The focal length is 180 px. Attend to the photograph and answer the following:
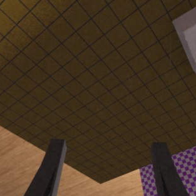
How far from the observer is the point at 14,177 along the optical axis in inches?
77.37

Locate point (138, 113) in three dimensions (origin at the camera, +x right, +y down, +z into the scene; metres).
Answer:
(0.075, 0.028, 0.336)

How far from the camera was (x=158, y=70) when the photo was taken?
0.276 metres

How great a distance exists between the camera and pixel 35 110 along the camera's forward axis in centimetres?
33.3

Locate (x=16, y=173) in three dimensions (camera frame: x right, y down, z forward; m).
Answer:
(-0.811, 0.748, 1.909)

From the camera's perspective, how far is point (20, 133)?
0.373 metres

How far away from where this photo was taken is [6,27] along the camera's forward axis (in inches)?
9.38

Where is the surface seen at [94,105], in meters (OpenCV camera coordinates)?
(-0.005, 0.013, 0.324)

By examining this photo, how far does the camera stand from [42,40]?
0.249 metres

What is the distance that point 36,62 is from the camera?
27.1 centimetres

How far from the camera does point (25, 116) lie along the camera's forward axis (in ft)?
1.127

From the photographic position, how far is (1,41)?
25.0 cm
